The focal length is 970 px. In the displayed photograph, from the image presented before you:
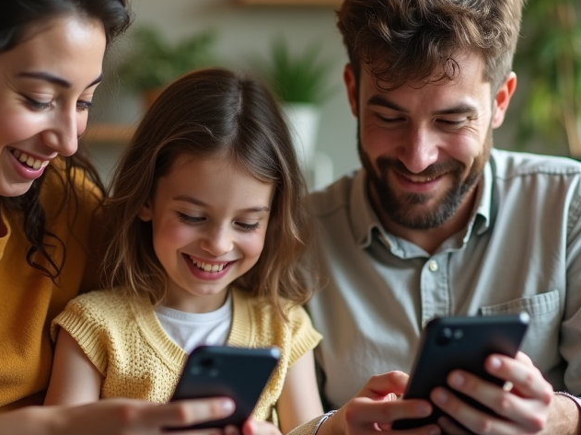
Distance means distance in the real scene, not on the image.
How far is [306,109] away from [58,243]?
259 cm

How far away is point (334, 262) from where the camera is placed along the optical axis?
5.65ft

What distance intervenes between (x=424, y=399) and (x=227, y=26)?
131 inches

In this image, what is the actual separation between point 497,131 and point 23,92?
3.34m

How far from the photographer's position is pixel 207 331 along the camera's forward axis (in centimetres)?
156

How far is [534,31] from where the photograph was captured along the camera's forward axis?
424 cm

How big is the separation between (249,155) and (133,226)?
0.73ft

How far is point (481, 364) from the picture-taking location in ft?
3.98

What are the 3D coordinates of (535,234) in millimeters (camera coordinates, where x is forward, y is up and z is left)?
(1662, -30, -417)

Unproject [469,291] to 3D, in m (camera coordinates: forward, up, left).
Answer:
(1.66, -0.13, -0.30)

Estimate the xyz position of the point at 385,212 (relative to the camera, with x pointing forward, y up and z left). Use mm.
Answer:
(1710, 8, -167)

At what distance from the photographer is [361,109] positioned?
1.68 meters

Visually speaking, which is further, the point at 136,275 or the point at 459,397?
the point at 136,275

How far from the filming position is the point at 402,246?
1.69m

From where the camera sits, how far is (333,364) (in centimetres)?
166

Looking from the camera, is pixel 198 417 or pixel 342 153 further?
pixel 342 153

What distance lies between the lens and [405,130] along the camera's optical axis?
5.25 feet

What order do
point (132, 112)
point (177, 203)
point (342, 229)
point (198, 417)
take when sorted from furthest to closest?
point (132, 112)
point (342, 229)
point (177, 203)
point (198, 417)

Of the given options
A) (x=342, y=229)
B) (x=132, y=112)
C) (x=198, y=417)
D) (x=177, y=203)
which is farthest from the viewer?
(x=132, y=112)

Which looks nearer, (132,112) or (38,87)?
(38,87)

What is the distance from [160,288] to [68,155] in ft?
0.92

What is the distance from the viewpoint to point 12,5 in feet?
4.18

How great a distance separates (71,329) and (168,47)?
2.86m
